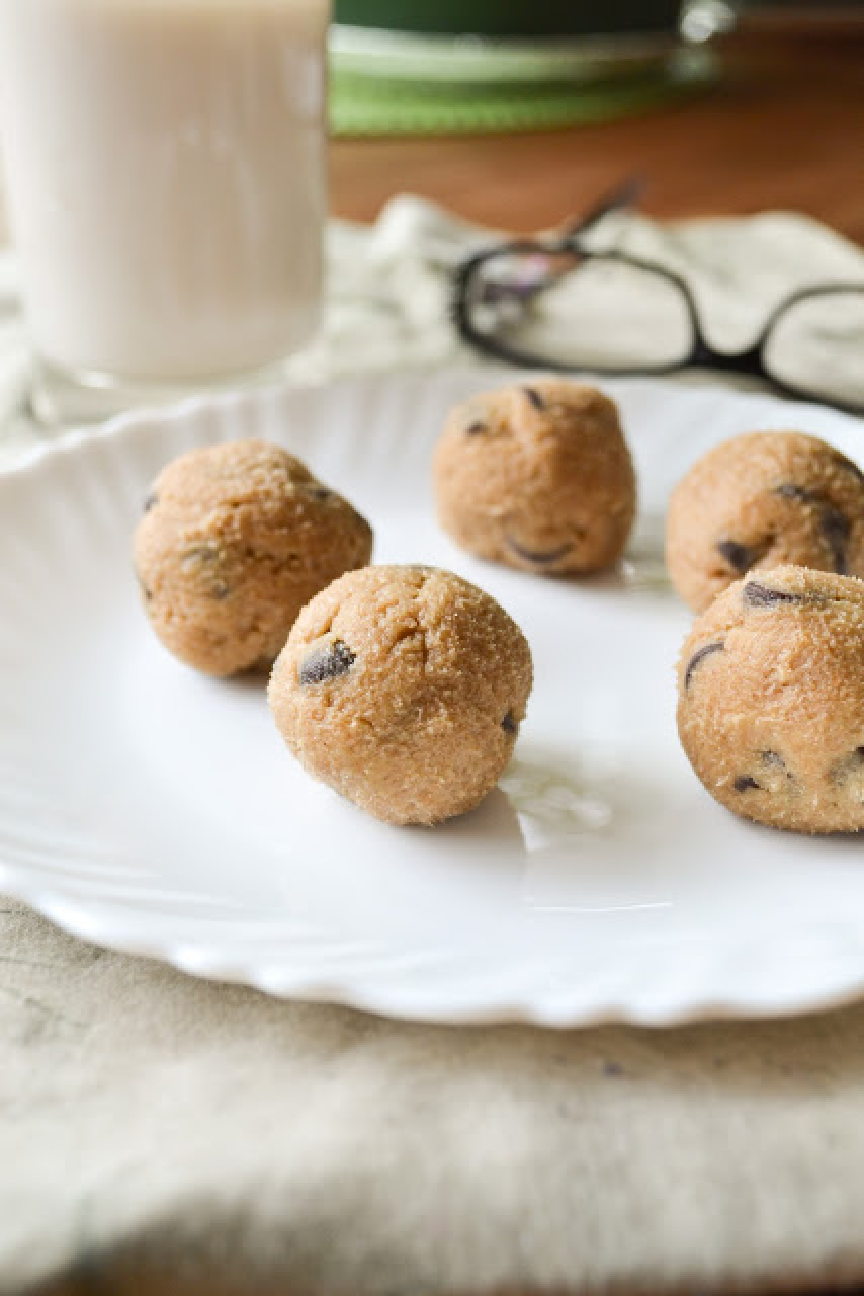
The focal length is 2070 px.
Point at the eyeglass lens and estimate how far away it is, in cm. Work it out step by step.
Position in the image: (581, 310)
Opposite edges: (470, 292), (690, 331)
Size in the image = √((690 − 470)² + (331 − 292)²) = 223 px
Real size ≈ 5.1 cm
Distance = focal length × real size / size in the image = 2070 × 5.1 / 223 = 47.3 cm
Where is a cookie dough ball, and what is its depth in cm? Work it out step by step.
Position in the image: (403, 691)
Opposite edges: (316, 598), (492, 786)
Size in the image = √((492 − 316)² + (786 − 598)²) = 258 px
Real size ≈ 3.8 cm
Distance = focal length × real size / size in the image = 2070 × 3.8 / 258 = 30.5 cm
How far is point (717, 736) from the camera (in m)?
0.304
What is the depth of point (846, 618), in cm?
30.2
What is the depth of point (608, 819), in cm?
30.7
